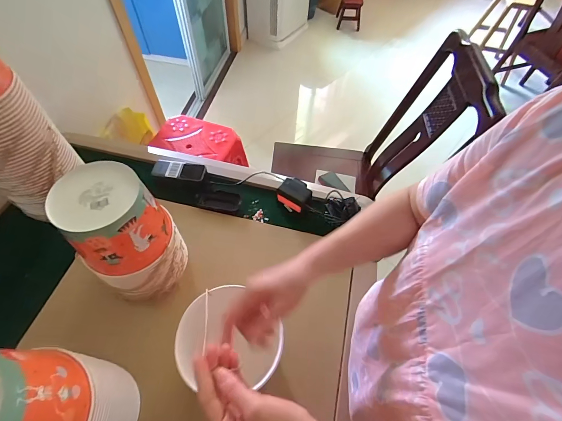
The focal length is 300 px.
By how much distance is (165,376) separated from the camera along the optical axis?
0.619 m

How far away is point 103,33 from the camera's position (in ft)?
3.643

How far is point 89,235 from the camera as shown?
0.420 metres

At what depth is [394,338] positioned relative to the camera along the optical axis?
1.230 feet

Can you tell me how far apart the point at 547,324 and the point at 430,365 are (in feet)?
0.378

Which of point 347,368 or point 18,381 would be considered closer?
point 18,381

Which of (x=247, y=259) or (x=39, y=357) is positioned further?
(x=247, y=259)

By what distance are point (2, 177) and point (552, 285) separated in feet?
2.735

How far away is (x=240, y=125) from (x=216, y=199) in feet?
5.806

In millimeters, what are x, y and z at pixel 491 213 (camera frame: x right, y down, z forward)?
(197, 2, 279)

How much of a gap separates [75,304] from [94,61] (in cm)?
99.9

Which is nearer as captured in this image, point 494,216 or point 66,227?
point 494,216

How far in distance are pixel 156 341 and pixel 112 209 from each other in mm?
347

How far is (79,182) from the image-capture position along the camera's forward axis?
0.459 metres

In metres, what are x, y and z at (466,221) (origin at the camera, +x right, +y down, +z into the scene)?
(0.188, 0.011, 0.303)

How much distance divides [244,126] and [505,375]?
7.847ft

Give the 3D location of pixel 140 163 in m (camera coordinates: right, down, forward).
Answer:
(-0.383, -0.128, 0.812)

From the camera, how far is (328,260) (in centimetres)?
39.1

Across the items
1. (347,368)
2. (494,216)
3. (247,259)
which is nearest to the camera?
(494,216)

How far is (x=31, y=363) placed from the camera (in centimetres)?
33.0

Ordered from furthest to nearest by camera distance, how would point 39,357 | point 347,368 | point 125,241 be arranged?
point 347,368, point 125,241, point 39,357

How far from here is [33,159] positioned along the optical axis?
1.925ft

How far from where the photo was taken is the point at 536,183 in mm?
248
